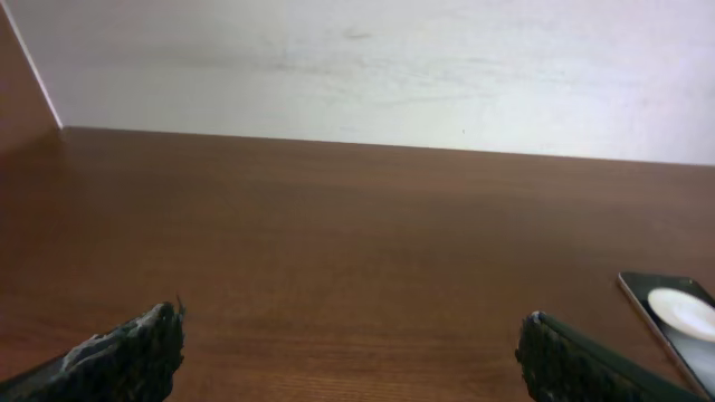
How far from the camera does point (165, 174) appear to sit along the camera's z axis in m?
0.504

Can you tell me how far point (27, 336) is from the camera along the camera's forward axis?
278mm

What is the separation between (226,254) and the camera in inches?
14.47

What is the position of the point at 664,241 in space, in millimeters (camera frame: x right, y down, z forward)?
(354, 46, 415)

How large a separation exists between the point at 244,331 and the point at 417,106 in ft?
1.414

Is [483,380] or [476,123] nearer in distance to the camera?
[483,380]

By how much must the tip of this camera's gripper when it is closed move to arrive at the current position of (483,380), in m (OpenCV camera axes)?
(0.092, 0.096, 0.167)

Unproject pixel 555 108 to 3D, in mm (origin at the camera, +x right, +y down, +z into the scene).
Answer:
(311, -147, 568)

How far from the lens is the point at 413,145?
0.615m

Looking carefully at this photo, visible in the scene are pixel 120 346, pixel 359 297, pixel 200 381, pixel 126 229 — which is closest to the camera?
pixel 120 346

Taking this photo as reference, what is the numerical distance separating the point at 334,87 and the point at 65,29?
16.62 inches

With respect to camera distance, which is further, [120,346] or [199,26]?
[199,26]

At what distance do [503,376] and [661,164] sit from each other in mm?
555

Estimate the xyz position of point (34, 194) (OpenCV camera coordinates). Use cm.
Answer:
(-40.3, -0.9, 44.7)

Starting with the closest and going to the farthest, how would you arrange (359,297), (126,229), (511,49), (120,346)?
(120,346) < (359,297) < (126,229) < (511,49)

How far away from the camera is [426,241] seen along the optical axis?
39.9 centimetres

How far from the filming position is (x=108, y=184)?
47.5cm

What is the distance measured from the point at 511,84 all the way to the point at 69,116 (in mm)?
743

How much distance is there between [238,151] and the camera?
1.896ft

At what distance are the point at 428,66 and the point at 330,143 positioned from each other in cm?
20.0

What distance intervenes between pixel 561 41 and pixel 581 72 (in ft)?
0.190

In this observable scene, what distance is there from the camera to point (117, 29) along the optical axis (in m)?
0.548

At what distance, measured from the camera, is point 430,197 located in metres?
0.479

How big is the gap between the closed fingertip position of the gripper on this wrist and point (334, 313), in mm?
224

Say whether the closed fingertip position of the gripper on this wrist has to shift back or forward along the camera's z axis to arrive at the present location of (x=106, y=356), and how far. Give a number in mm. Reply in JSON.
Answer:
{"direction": "back", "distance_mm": 28}

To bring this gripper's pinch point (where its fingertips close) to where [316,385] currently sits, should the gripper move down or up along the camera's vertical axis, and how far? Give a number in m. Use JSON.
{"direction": "down", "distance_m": 0.095}
